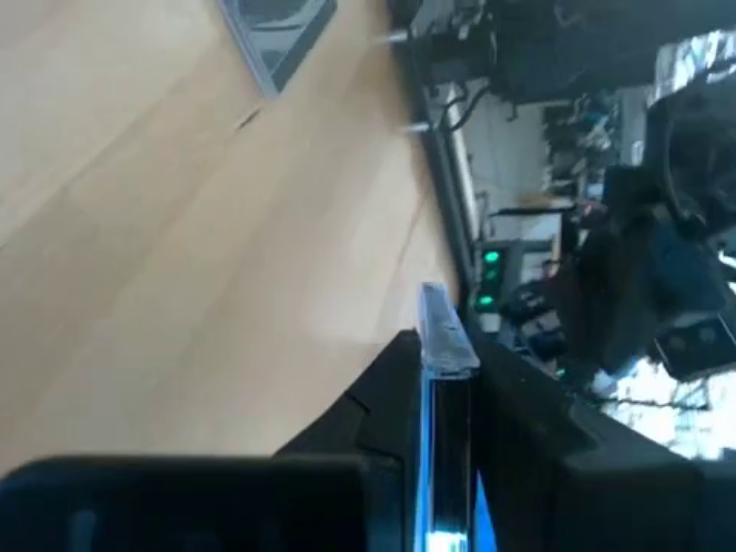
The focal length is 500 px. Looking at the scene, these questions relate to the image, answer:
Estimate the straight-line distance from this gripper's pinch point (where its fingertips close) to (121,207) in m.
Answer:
0.167

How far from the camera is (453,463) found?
0.267 feet

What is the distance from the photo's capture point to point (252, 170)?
29.7 centimetres

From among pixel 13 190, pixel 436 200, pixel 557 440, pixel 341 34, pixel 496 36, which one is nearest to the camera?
pixel 557 440

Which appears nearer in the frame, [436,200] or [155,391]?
[155,391]

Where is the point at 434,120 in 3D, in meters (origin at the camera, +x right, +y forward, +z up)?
(0.080, 0.585, 0.185)

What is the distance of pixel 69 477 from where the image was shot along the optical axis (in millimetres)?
34

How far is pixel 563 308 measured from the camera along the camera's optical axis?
0.291 metres

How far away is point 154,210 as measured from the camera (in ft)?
0.756

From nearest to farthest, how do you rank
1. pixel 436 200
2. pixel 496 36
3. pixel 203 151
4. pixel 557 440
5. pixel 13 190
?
pixel 557 440 → pixel 13 190 → pixel 203 151 → pixel 496 36 → pixel 436 200

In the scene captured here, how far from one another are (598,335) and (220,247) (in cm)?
21.0

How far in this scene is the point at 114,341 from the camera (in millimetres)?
212

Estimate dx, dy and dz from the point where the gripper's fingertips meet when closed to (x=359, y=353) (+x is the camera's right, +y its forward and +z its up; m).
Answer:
(-0.022, 0.333, -0.051)

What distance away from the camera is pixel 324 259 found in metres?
0.380

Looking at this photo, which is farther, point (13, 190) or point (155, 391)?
point (155, 391)

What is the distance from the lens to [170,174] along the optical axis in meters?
0.240

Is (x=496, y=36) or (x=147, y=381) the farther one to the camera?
(x=496, y=36)

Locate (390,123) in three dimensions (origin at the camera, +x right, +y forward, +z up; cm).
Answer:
(2.3, 50.3, 15.5)

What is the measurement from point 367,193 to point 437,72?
192 millimetres

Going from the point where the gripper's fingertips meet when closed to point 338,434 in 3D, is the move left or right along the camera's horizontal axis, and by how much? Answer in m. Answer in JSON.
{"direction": "left", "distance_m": 0.018}

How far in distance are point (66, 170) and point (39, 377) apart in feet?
0.255

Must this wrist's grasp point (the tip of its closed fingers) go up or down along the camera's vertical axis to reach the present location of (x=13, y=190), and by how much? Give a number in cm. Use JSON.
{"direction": "up", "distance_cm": 4.7}

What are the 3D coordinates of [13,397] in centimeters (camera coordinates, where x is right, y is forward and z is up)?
(-12.3, 17.6, -4.2)

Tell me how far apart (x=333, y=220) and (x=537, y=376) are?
325 millimetres

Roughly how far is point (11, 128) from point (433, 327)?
16.5 cm

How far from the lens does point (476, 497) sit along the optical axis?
8.3cm

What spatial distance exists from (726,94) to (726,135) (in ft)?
0.194
